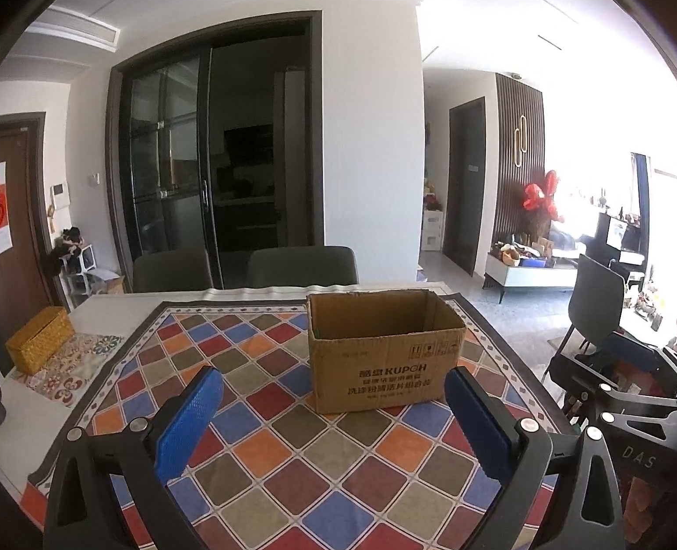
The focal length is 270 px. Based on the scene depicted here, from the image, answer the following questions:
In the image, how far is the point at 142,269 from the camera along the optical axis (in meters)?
0.885

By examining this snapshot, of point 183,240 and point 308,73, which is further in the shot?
point 183,240

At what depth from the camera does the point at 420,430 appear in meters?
0.355

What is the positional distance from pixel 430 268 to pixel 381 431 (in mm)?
2982

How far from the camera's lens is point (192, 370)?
1.550 feet

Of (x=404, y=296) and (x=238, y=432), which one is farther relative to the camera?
(x=404, y=296)

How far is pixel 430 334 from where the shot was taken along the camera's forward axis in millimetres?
349

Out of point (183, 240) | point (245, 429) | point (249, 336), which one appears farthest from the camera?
point (183, 240)

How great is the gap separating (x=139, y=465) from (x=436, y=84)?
410.6 centimetres

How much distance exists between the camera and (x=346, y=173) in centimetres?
144.6

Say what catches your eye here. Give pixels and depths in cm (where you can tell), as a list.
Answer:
- open KUPOH cardboard box (382, 353): 35.1 cm
- bench (12, 436)
- checkered tablecloth (266, 453): 31.6 cm

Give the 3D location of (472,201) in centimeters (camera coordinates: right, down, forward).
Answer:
(162.2, -91.5, 290.7)

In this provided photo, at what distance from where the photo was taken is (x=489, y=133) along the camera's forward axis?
7.145 ft

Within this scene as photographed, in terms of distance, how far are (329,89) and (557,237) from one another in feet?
9.223

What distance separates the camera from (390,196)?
1.514m

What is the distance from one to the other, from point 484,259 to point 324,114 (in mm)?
2201

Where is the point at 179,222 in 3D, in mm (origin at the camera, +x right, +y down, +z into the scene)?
(-1086, -379, 1600)

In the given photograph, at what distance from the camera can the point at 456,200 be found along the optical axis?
3341 millimetres
